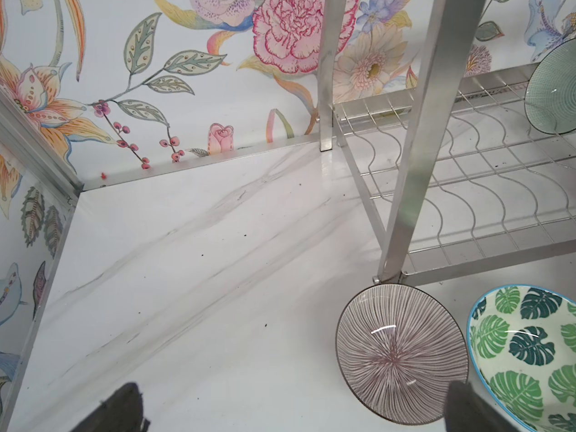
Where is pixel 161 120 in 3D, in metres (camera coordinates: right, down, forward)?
(-0.207, -0.146, 0.515)

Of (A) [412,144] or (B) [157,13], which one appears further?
(B) [157,13]

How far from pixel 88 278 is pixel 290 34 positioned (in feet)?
1.41

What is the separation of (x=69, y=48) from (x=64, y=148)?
0.529 ft

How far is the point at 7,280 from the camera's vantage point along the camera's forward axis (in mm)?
422

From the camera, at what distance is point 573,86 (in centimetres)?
41.5

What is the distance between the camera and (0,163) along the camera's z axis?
45.0cm

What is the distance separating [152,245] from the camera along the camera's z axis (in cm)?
43.9

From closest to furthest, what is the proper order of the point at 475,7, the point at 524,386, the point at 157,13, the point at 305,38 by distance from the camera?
the point at 475,7 → the point at 524,386 → the point at 157,13 → the point at 305,38

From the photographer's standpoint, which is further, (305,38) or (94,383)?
(305,38)

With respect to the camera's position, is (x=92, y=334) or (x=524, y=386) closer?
(x=524, y=386)

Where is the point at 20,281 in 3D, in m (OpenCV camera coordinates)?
(-0.379, 0.087, 0.441)

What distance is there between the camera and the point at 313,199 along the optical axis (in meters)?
0.46

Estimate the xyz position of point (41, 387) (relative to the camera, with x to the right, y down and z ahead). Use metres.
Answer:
(-0.272, 0.178, 0.340)

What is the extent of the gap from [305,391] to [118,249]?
316 mm

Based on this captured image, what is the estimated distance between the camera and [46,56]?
0.42m

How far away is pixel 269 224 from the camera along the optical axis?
437 mm

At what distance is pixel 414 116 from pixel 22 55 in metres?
0.51

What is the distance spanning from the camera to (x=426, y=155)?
0.19 metres

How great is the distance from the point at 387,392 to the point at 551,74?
470 millimetres

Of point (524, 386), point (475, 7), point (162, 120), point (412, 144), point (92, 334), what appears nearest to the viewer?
point (475, 7)

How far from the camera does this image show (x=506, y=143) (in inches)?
18.43

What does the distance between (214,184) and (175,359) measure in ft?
0.82
